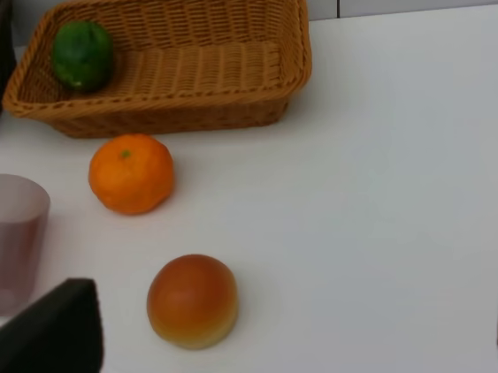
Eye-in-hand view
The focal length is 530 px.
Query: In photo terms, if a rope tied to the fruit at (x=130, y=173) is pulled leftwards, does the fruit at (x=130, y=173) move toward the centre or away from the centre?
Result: Away from the centre.
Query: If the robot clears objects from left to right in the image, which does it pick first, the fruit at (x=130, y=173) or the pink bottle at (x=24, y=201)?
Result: The pink bottle.
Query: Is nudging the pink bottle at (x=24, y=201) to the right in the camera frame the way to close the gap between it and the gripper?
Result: Yes.
